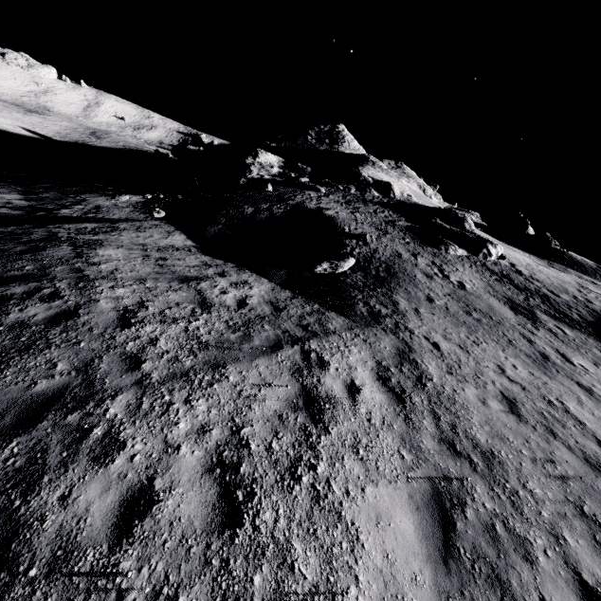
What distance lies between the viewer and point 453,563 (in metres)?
3.93

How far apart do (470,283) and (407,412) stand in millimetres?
12728

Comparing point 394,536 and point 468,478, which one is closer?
point 394,536

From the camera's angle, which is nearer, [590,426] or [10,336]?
[10,336]

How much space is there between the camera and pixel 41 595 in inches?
105

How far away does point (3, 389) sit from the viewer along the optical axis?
164 inches

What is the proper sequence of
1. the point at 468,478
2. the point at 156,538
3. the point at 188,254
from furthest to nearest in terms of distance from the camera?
the point at 188,254, the point at 468,478, the point at 156,538

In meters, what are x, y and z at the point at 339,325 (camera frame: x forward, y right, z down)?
(8.66, 1.12, 0.72)

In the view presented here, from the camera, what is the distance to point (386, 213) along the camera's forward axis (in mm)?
26399

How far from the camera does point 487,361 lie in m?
9.05

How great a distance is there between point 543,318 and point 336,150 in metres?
39.2

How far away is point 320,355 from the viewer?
6951 millimetres

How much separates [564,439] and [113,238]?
14.8 m

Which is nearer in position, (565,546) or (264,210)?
(565,546)

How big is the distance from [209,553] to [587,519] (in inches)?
234

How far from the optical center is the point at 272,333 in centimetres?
738

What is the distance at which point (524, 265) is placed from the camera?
23.9m

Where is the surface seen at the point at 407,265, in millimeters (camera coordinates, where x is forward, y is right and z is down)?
(16097, 5650, -1835)

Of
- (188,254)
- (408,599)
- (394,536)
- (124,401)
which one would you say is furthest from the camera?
(188,254)

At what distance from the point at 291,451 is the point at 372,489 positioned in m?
1.30

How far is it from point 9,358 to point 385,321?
8734 millimetres

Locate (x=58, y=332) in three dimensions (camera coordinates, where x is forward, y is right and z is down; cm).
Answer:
(539, -432, 57)

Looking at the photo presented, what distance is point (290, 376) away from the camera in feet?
19.6
